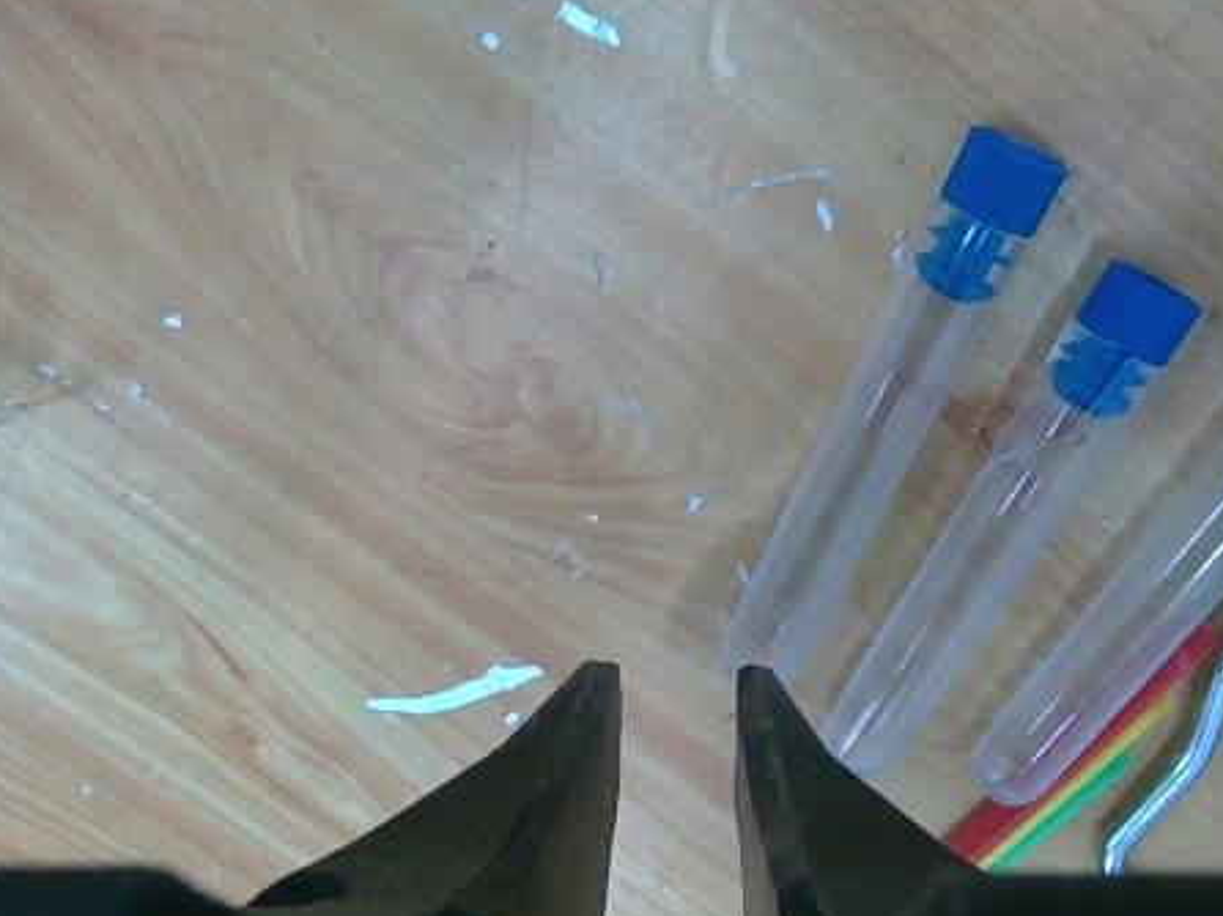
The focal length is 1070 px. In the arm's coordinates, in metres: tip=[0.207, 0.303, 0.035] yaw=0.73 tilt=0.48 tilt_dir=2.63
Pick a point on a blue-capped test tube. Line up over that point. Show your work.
Blue-capped test tube: at (1133, 319)
Going straight down, the gripper lands at: (702, 622)
Error right in the image ≈ 0.055 m
Error up in the image ≈ 0.053 m
Image right, in the arm's axes = (cos(yaw), sin(yaw)) = (cos(0.73), sin(0.73)) = (0.745, 0.667)
Image up, in the arm's axes = (-sin(yaw), cos(yaw)) = (-0.667, 0.745)
Move = error right × image right + error up × image up = 0.055 × (0.745, 0.667) + 0.053 × (-0.667, 0.745) = (0.006, 0.076) m
Target = tip + move = (0.207, 0.303) + (0.006, 0.076) = (0.213, 0.379) m
Length of the move = √(0.006² + 0.076²) = 0.076 m
Lined up before the move (within 0.02 m)? 0.076 ≥ 0.02, so no
